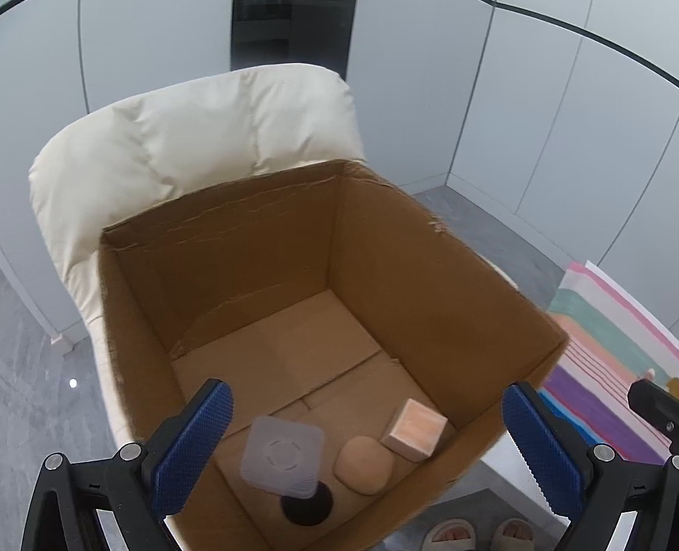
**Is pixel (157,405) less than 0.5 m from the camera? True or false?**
true

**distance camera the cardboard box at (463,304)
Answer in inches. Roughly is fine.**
11 in

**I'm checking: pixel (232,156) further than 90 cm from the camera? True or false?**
false

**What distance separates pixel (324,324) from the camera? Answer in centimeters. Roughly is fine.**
45 cm

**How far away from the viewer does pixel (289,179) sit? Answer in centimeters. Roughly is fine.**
33 cm

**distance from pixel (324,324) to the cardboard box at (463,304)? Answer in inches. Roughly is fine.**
9 in

